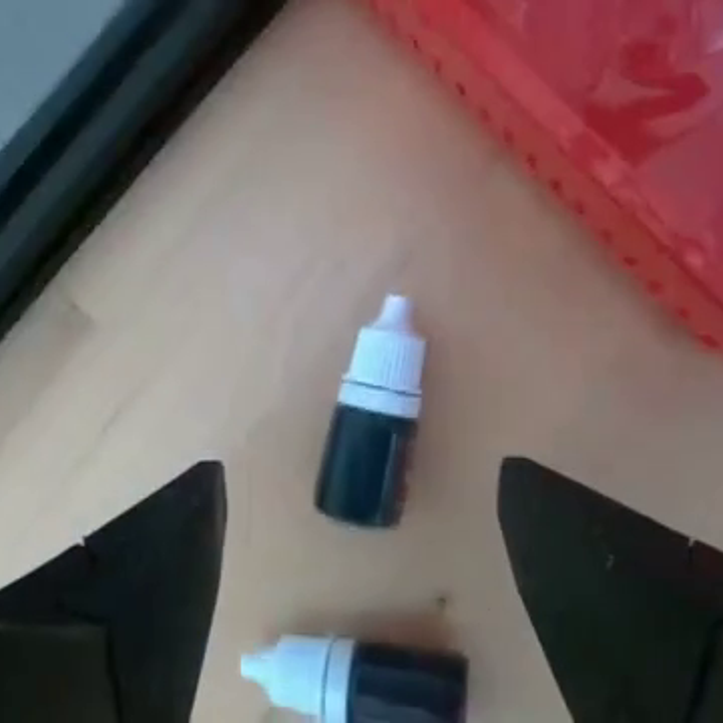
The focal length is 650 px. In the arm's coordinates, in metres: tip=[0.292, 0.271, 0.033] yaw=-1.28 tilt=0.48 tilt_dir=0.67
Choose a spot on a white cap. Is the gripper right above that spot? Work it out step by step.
White cap: at (300, 669)
Where the gripper would land: (371, 472)
Error right in the picture ~ -0.015 m
Error up in the picture ~ -0.039 m
Picture right, in the arm's axes = (cos(yaw), sin(yaw)) = (cos(-1.28), sin(-1.28)) = (0.287, -0.958)
Picture up, in the arm's axes = (-sin(yaw), cos(yaw)) = (0.958, 0.287)
Move = error right * picture right + error up * picture up = -0.015 * (0.287, -0.958) + (-0.039) * (0.958, 0.287) = (-0.042, 0.003) m
Goal = tip + move = (0.292, 0.271) + (-0.042, 0.003) = (0.250, 0.274) m
Distance to move = sqrt((-0.042)**2 + 0.003**2) = 0.042 m
Lined up (within 0.02 m)? 0.042 >= 0.02, so no
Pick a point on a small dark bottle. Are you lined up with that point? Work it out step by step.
Small dark bottle: at (380, 392)
Where the gripper would land: (371, 472)
Error right in the picture ~ 0.002 m
Error up in the picture ~ 0.016 m
Picture right, in the arm's axes = (cos(yaw), sin(yaw)) = (cos(-1.28), sin(-1.28)) = (0.287, -0.958)
Picture up, in the arm's axes = (-sin(yaw), cos(yaw)) = (0.958, 0.287)
Move = error right * picture right + error up * picture up = 0.002 * (0.287, -0.958) + 0.016 * (0.958, 0.287) = (0.016, 0.003) m
Goal = tip + move = (0.292, 0.271) + (0.016, 0.003) = (0.308, 0.274) m
Distance to move = sqrt(0.016**2 + 0.003**2) = 0.016 m
Lined up (within 0.02 m)? 0.016 < 0.02, so yes
